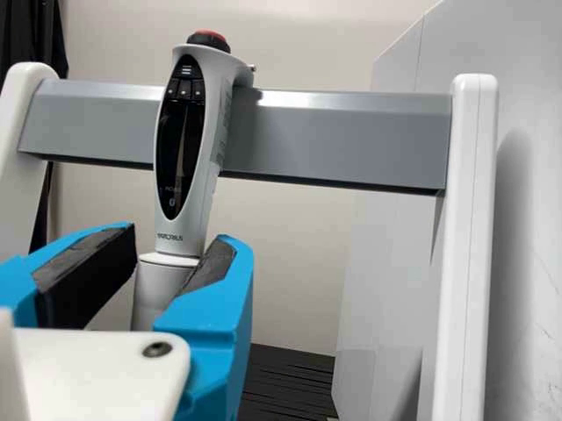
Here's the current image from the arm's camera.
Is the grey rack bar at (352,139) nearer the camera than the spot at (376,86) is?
Yes.
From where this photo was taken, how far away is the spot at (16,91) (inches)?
About 9.3in.
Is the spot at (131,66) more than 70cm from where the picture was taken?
Yes.
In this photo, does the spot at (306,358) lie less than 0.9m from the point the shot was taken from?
Yes.
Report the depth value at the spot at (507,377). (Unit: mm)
About 192mm.
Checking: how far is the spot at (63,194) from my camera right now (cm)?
About 93.6cm.
